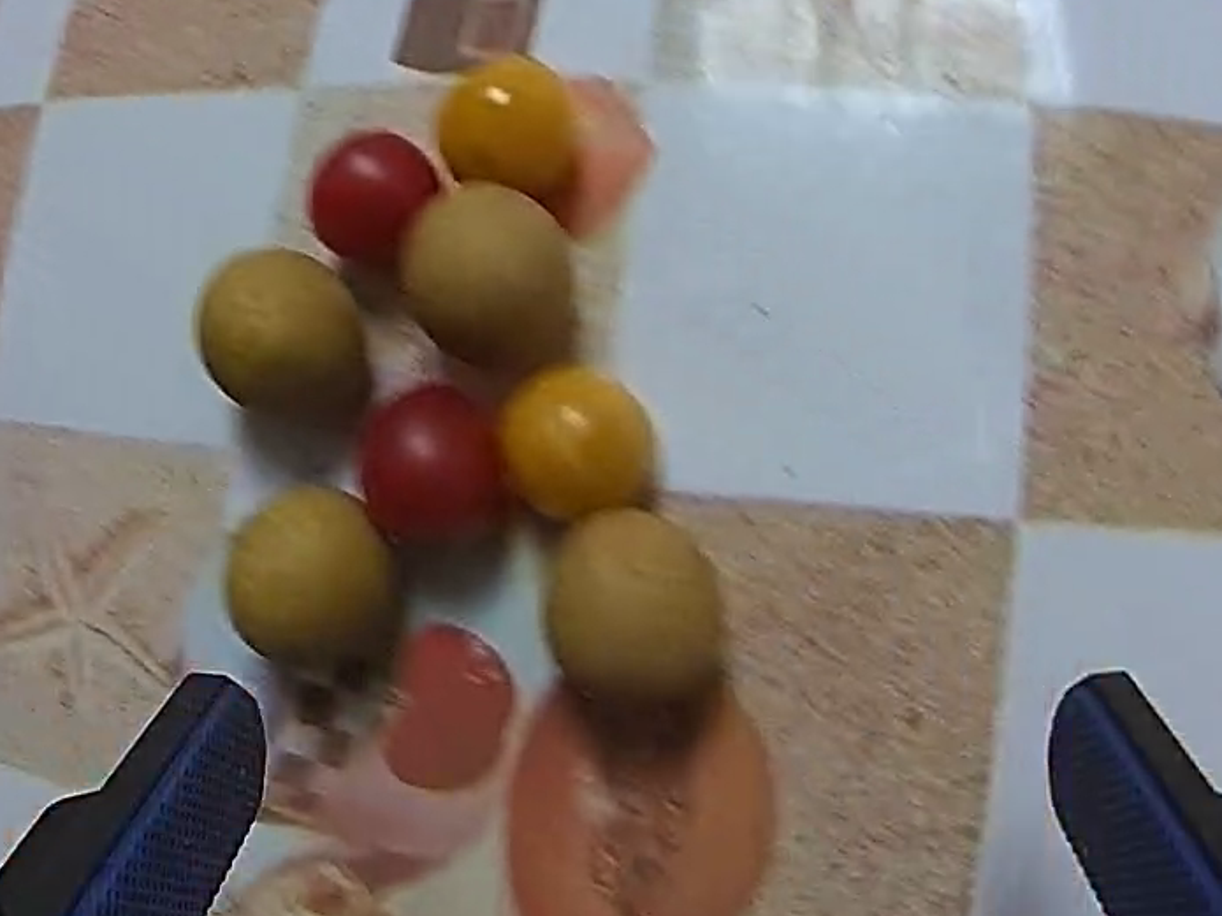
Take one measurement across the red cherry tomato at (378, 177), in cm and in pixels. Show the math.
Real span ≈ 2.1 cm
Edge pixels: (331, 250), (405, 137)
Apparent span = √((405 - 331)² + (250 - 137)²) = 135 px
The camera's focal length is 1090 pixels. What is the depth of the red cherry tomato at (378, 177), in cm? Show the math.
Depth = focal length × real span / apparent span = 1090 × 2.1 / 135 = 17.0 cm
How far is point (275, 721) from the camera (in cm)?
16.5
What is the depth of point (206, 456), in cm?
17.4
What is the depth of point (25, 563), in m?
0.177
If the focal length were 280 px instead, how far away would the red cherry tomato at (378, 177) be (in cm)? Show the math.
Depth = focal length × real span / apparent span = 280 × 2.1 / 135 = 4.4 cm
